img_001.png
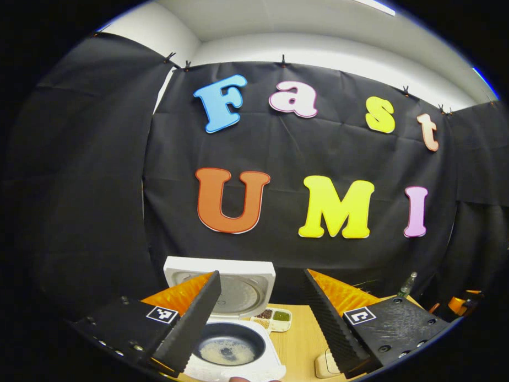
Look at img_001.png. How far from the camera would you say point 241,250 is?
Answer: 70.2 centimeters
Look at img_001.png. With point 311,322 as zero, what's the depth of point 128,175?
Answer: 11.9 centimeters
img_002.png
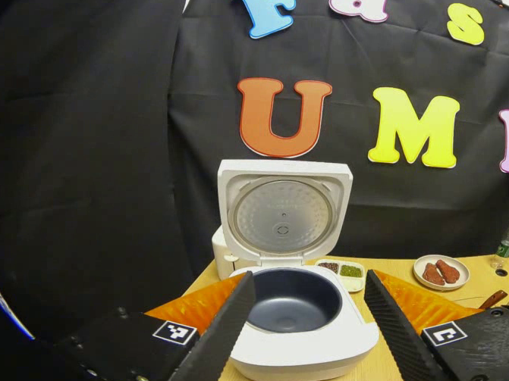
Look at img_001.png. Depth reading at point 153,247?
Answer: 69.6 centimeters
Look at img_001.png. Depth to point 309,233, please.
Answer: 69.4 centimeters
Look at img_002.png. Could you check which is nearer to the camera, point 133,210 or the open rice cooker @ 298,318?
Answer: the open rice cooker @ 298,318
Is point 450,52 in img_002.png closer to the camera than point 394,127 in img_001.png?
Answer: yes
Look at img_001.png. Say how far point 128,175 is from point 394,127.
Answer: 125.6 centimeters
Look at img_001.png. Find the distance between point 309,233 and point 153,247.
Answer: 71.8 centimeters
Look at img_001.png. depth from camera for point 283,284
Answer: 68.0 centimeters
